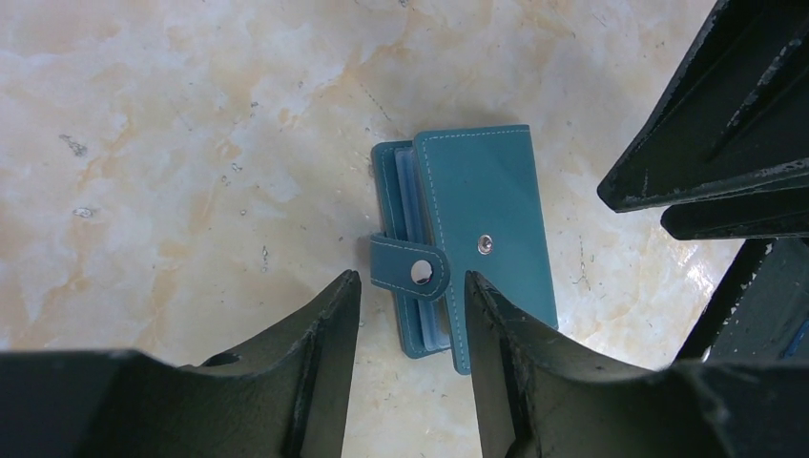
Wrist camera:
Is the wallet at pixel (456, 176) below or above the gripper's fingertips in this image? above
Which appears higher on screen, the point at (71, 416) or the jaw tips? the jaw tips
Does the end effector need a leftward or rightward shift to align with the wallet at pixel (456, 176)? right
